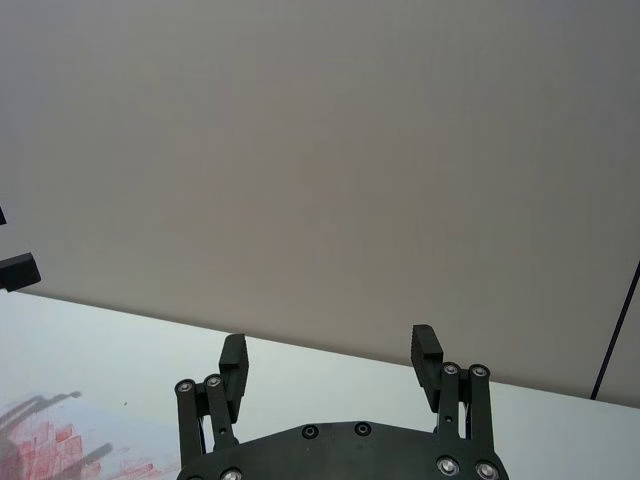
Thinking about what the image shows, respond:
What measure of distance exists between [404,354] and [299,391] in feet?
0.396

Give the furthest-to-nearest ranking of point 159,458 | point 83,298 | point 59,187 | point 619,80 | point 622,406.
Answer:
1. point 83,298
2. point 59,187
3. point 622,406
4. point 159,458
5. point 619,80

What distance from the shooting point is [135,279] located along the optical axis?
0.509 metres

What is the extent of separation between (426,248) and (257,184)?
0.179 meters

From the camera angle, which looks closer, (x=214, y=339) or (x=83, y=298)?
(x=214, y=339)

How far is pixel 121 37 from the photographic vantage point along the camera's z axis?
38.2 centimetres

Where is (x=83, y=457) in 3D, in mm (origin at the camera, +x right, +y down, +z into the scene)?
(-198, 182, 327)

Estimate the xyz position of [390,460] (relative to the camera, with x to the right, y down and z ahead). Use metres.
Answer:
(0.017, 0.052, 0.092)

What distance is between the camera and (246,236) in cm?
43.0

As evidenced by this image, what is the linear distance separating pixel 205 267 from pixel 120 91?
209 millimetres

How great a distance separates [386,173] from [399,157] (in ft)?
0.061

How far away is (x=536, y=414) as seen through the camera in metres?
0.366

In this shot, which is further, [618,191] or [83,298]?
[83,298]

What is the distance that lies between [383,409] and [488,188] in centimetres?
22.6

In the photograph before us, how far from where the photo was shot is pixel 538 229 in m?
0.337

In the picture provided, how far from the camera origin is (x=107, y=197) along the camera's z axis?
0.470 m

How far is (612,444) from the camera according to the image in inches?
13.34

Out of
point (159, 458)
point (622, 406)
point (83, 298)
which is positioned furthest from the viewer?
point (83, 298)

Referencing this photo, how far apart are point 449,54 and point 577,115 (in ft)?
0.352

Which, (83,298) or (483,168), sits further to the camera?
(83,298)

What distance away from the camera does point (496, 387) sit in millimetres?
395

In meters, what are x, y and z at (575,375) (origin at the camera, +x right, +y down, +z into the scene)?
(0.249, 0.132, 0.379)

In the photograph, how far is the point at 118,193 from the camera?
463 mm
